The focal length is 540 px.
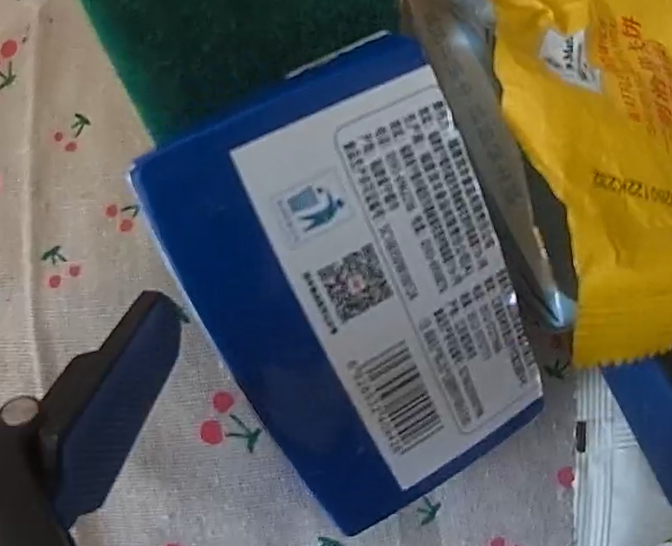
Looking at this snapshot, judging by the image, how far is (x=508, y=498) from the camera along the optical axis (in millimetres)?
132

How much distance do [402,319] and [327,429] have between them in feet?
0.084

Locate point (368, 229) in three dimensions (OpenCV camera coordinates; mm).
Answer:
(5, -7, 88)

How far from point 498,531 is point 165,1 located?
14.5 cm

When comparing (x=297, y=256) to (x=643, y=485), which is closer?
(x=297, y=256)

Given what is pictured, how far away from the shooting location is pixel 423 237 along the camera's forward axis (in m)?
0.093

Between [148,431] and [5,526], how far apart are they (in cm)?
7.1

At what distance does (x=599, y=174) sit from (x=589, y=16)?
0.041 metres

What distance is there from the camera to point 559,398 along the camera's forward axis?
0.139 meters

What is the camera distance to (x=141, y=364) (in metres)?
0.100

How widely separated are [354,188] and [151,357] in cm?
5.4

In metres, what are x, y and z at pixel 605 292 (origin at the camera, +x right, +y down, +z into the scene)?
(0.041, 0.005, 0.076)

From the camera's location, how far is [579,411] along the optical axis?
0.127 meters

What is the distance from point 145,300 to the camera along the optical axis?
10.6 cm

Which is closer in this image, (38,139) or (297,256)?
(297,256)

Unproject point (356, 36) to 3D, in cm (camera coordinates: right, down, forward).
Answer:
(0.3, -4.3, 9.1)

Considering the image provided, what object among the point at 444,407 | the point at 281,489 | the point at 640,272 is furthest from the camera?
the point at 281,489

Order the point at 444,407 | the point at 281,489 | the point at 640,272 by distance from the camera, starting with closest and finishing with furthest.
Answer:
1. the point at 640,272
2. the point at 444,407
3. the point at 281,489

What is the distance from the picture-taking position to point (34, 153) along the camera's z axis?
0.445 ft

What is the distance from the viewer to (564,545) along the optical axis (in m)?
0.130

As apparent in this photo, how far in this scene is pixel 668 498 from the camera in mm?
74

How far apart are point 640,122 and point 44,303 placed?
146 millimetres

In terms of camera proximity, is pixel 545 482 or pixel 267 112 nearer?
pixel 267 112
